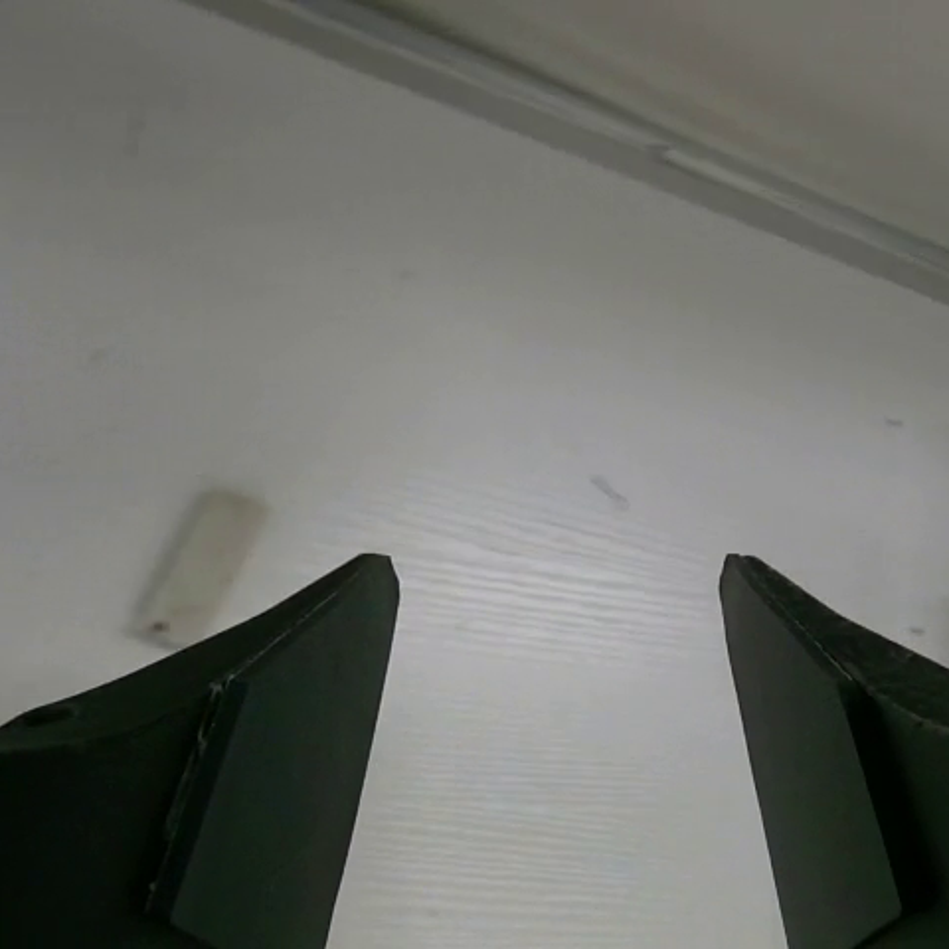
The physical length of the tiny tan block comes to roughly 0.057 metres.
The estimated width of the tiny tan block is 0.026 metres.
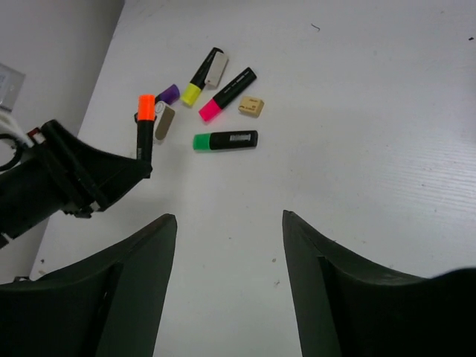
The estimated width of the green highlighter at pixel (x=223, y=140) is 0.027 metres.
